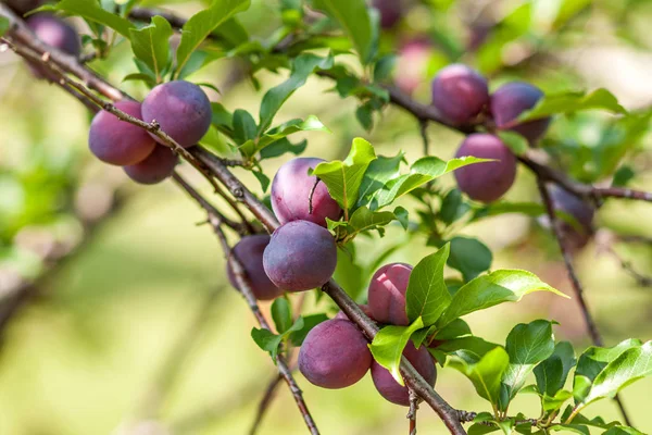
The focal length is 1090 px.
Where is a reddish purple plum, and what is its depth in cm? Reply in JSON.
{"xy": [300, 256], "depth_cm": 56.7}
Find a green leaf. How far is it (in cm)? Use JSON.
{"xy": [493, 293], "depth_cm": 57.8}
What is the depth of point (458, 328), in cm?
60.7
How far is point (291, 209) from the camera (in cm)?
60.8
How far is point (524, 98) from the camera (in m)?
0.795
